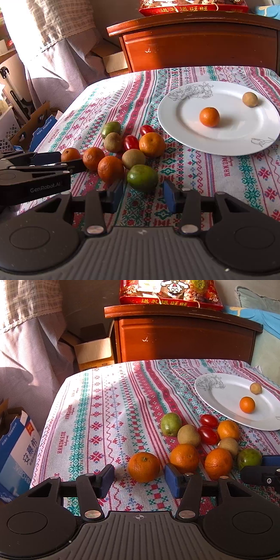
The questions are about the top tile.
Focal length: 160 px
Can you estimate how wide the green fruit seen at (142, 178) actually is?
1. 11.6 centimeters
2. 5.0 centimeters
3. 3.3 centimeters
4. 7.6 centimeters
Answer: 3
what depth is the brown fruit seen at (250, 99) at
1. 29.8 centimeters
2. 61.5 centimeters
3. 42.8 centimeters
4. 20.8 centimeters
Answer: 4
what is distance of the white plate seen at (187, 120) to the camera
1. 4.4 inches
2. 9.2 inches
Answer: 2
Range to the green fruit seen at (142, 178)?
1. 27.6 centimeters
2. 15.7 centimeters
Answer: 2
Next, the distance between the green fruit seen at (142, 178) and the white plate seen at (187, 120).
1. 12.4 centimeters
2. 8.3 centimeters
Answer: 1
